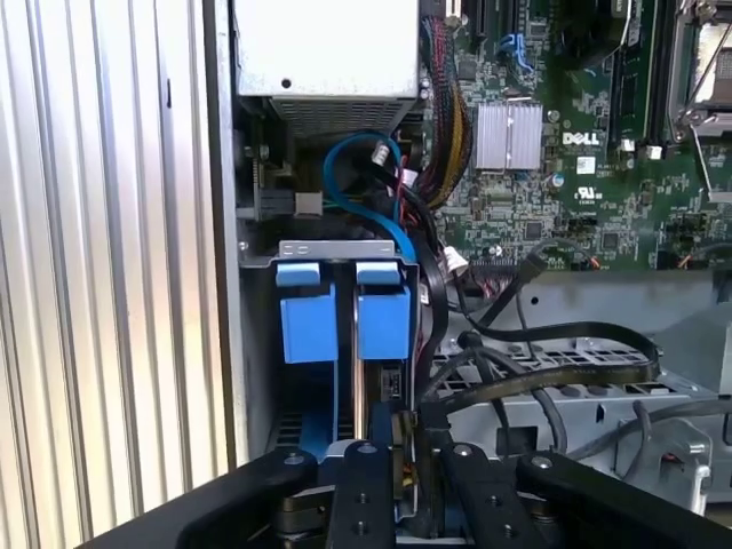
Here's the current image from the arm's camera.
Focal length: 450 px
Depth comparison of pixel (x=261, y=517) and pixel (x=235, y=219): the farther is pixel (x=235, y=219).
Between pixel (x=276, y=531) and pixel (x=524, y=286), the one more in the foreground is pixel (x=276, y=531).
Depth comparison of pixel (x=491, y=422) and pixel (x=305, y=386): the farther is pixel (x=305, y=386).
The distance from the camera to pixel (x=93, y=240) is 31.6 cm.
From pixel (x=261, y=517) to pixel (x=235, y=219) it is 9.6 cm.
